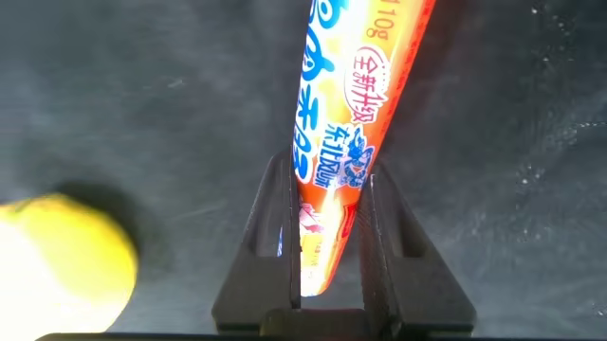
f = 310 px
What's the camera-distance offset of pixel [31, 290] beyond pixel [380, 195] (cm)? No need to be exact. 3
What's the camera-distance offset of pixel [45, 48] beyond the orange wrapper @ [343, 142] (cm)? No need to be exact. 2
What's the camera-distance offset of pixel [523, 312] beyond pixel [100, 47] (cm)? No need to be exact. 6
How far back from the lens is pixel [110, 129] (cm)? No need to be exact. 13
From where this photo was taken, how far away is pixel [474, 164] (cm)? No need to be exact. 12
